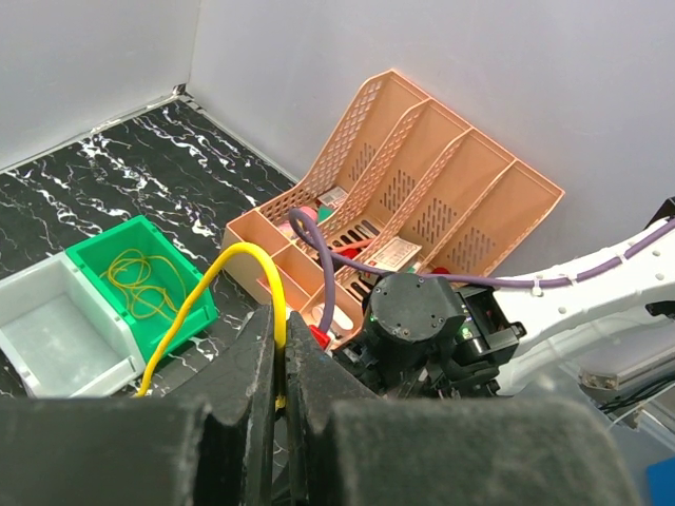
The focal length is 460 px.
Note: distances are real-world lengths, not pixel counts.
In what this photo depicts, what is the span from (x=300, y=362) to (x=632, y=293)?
40.0cm

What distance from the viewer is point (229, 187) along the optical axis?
2.757 feet

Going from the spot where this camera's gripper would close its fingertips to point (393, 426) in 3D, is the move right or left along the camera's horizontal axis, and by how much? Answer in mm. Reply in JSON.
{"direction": "right", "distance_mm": 23}

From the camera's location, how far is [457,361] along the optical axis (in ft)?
1.303

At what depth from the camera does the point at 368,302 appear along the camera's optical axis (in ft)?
1.132

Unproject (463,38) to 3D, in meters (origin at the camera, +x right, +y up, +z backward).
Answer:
(0.178, 0.307, -0.676)

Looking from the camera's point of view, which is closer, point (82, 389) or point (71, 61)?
point (82, 389)

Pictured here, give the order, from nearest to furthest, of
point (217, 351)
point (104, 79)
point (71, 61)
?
1. point (217, 351)
2. point (71, 61)
3. point (104, 79)

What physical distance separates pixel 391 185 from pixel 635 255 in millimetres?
469

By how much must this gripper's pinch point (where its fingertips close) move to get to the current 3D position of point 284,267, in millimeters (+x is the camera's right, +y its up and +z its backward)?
(-64, -3, -555)

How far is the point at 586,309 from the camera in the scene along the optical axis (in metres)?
0.405

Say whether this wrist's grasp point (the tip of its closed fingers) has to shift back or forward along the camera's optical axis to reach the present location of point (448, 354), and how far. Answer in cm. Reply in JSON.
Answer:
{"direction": "forward", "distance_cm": 24.0}

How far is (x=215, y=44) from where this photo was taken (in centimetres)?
90.6

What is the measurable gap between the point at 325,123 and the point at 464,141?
0.268 m

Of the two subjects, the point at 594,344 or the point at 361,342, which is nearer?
the point at 361,342

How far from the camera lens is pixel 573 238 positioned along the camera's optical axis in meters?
0.746

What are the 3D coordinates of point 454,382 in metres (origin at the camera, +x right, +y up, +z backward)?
(0.098, -0.110, -0.399)

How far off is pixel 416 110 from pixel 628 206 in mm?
328

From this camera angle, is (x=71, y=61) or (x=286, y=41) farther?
(x=286, y=41)

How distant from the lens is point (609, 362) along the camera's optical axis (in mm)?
854

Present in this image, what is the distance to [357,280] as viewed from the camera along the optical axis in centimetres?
79.3

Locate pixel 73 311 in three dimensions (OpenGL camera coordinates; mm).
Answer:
(-358, -79, -580)

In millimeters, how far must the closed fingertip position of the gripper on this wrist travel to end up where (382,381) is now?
255

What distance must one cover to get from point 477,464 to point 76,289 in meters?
0.621

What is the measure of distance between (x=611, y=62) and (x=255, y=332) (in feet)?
2.177

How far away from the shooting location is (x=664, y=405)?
36.15 inches

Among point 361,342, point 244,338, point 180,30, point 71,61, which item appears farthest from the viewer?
point 180,30
